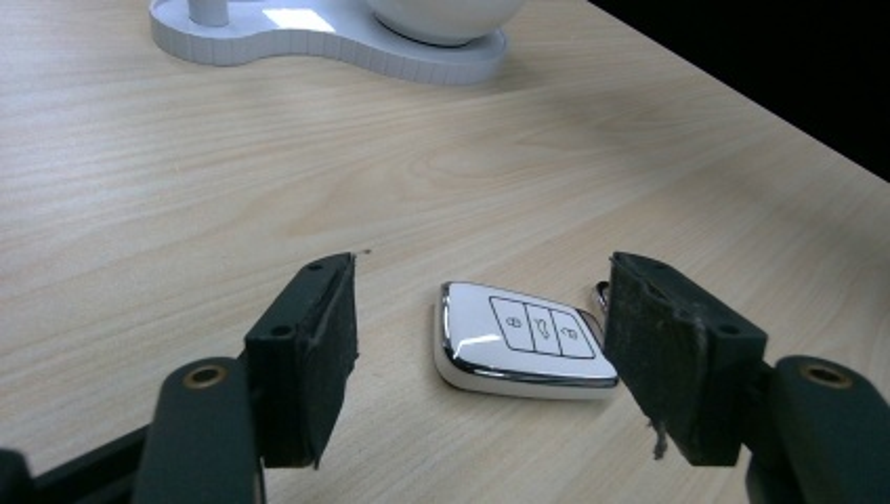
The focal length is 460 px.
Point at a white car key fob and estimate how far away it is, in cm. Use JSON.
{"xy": [517, 341], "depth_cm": 15.7}
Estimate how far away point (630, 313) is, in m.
0.090
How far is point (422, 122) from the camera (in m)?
0.268
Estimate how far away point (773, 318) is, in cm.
23.6
